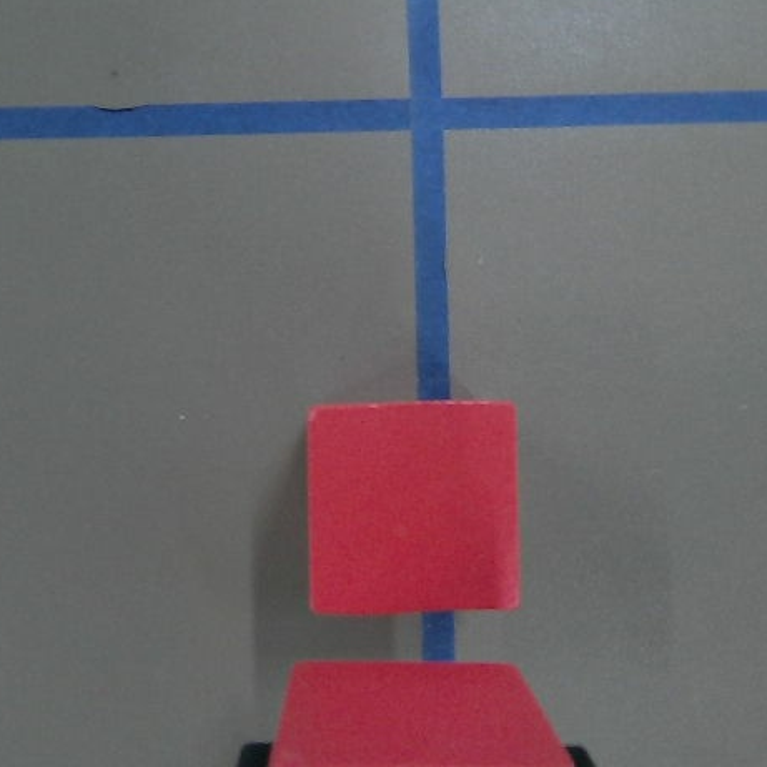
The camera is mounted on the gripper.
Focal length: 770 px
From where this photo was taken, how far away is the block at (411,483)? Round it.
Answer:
18 cm
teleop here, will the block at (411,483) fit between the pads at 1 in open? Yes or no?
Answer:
no
